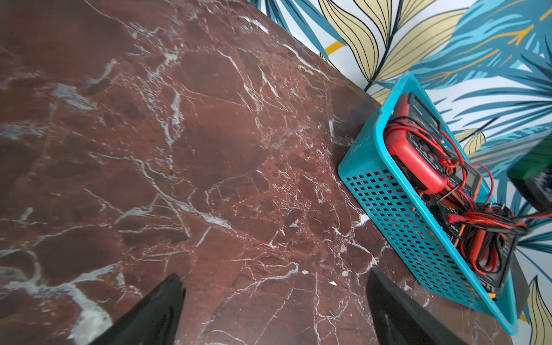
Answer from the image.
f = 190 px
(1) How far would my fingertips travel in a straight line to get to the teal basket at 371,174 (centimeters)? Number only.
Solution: 22.8
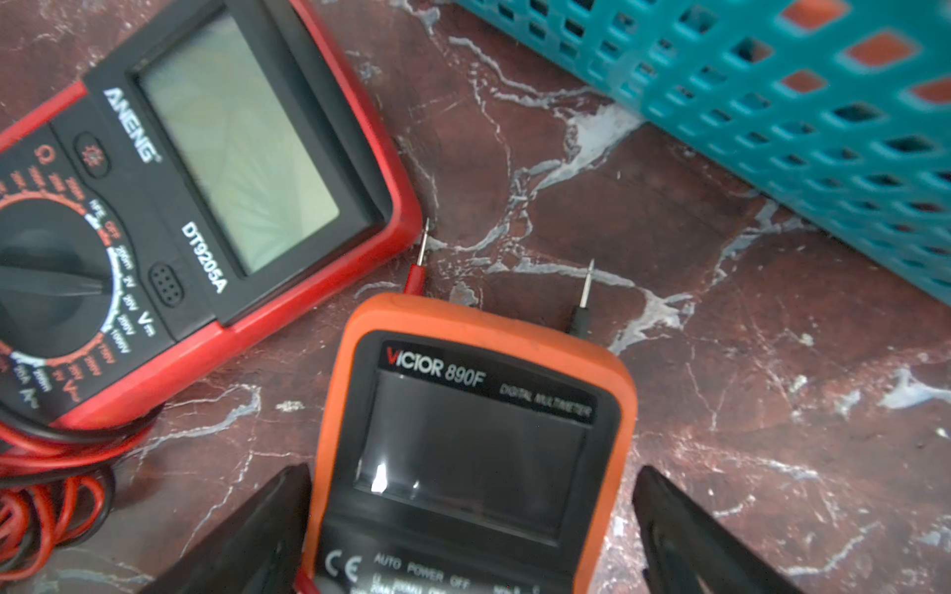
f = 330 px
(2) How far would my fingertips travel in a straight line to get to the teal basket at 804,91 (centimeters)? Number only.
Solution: 11.0
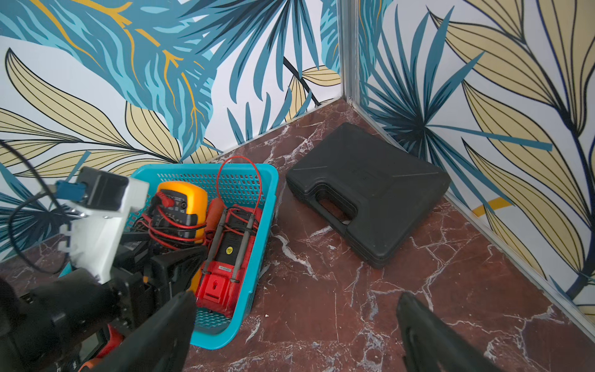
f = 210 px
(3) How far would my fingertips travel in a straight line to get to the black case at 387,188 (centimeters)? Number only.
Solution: 30.7
